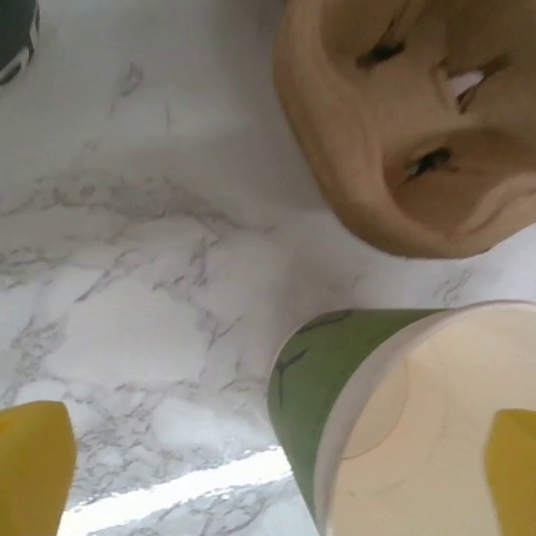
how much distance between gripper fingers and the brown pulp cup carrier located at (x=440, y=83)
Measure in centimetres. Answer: 16
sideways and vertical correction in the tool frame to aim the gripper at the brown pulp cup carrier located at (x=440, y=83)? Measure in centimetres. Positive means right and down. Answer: [6, -3]
